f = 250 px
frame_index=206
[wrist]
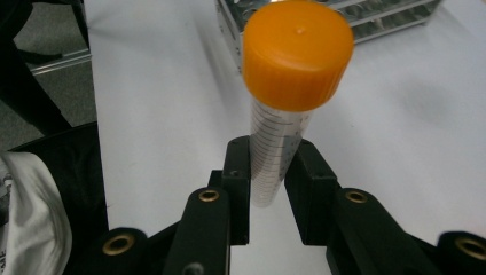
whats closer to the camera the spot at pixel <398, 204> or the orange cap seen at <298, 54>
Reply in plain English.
The orange cap seen at <298, 54> is closer.
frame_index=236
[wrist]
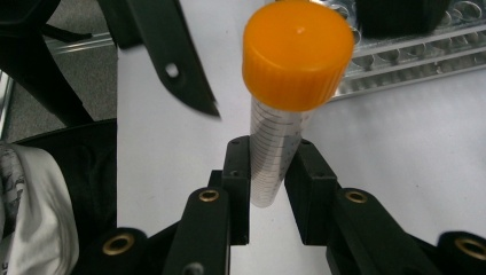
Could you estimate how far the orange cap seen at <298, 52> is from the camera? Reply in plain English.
3.6 centimeters or so.
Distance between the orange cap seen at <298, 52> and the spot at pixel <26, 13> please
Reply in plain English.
Approximately 35.3 centimeters.
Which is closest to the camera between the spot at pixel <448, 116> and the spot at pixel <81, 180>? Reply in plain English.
The closer one is the spot at pixel <448, 116>.
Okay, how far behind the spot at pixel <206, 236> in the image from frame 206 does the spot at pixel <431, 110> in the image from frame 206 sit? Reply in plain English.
About 20.8 centimeters further away.
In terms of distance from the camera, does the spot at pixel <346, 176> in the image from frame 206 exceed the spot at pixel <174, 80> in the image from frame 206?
no
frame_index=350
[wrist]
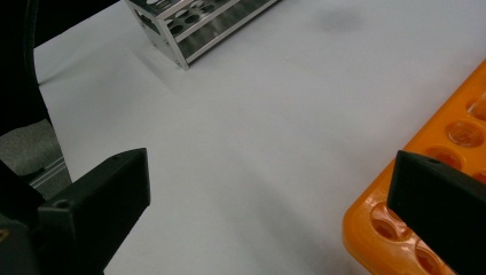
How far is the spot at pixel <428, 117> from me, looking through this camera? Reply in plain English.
Roughly 19.9 centimeters from the viewpoint.
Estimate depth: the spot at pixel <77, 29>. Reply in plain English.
46.5 centimeters from the camera.
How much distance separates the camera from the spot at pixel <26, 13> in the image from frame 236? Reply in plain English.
It's 26.6 centimeters away.
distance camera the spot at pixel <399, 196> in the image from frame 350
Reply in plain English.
Maybe 8.5 centimeters.
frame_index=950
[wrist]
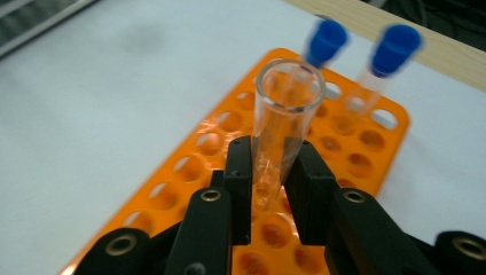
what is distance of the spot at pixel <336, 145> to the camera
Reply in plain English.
17.2 centimeters.
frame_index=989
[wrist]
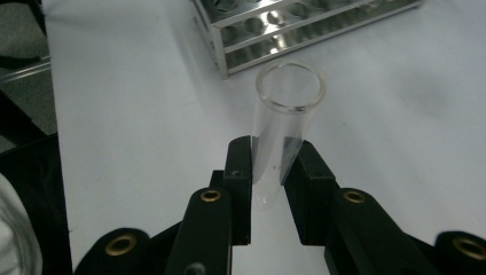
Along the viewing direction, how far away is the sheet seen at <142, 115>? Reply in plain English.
It's 24.8 centimeters away.
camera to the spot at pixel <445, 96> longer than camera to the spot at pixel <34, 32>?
no
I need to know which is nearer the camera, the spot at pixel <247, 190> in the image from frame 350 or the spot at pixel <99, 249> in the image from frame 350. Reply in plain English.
The closer one is the spot at pixel <99, 249> in the image from frame 350.
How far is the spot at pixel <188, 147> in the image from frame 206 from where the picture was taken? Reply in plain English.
Close to 25.9 centimeters.
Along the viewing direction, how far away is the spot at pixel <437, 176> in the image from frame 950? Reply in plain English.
Maybe 21.1 centimeters.
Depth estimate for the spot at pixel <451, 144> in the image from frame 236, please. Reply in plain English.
It's roughly 22.1 centimeters from the lens.
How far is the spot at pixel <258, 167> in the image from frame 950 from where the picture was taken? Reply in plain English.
Looks like 8.3 centimeters.
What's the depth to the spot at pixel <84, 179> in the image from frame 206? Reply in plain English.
I'd estimate 36.4 centimeters.
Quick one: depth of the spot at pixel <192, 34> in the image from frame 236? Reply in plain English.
The camera is 29.3 centimeters from the spot at pixel <192, 34> in the image from frame 236.
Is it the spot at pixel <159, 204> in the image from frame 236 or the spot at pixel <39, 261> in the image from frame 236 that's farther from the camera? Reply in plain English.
the spot at pixel <39, 261> in the image from frame 236
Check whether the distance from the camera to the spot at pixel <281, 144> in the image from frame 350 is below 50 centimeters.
yes
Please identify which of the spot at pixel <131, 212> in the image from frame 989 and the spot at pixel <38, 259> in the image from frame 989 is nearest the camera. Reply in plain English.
The spot at pixel <131, 212> in the image from frame 989, by the look of it.
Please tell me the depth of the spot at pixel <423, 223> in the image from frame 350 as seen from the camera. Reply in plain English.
It's about 7.5 centimeters away.
